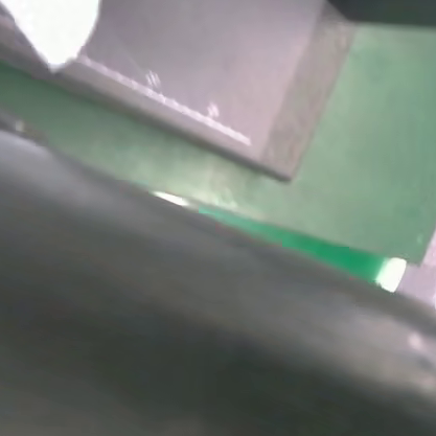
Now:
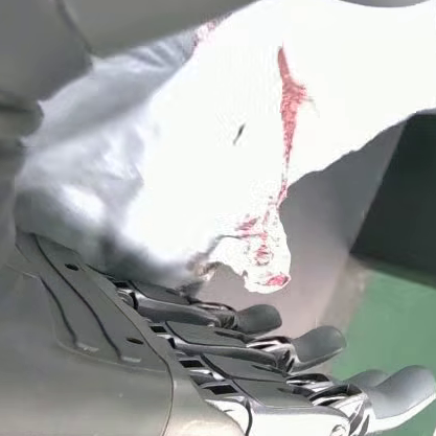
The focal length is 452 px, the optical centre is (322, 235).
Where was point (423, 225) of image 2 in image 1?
out of view
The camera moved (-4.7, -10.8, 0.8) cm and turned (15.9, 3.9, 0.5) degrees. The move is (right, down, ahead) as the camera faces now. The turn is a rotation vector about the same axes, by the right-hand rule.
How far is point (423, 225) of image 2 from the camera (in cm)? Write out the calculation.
Match in image 1: out of view, so can't triangulate
Depth ~ 37.9 cm
